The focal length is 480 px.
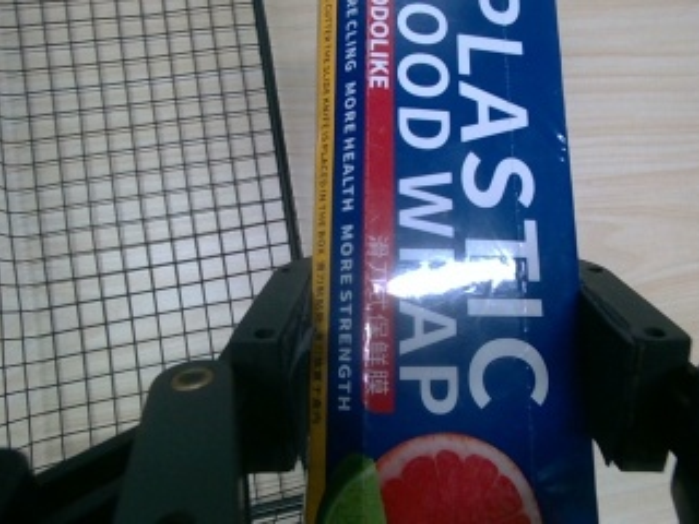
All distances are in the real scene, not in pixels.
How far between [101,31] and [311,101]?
12.1cm

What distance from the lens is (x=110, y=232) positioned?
0.264 meters

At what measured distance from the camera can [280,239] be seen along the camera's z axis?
26.7 centimetres

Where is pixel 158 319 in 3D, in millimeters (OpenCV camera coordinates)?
(-100, 31, 260)

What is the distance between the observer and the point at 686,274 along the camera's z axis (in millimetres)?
270

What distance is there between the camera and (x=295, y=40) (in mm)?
280

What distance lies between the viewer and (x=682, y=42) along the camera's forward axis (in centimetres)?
28.7

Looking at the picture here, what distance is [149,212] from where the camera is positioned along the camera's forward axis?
26.6 cm

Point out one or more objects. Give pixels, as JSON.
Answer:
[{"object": "box", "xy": [453, 219]}, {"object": "basket mesh", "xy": [103, 197]}]

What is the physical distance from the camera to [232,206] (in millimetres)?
267

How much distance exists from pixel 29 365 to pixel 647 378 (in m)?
0.283

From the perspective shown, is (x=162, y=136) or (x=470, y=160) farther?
(x=162, y=136)

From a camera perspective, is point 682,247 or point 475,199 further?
point 682,247

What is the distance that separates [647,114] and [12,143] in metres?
0.367

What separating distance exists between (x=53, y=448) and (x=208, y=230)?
135 mm

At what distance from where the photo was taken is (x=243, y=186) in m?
0.269

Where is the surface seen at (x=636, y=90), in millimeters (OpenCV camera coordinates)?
(181, -108, 282)

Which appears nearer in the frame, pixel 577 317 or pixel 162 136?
pixel 577 317
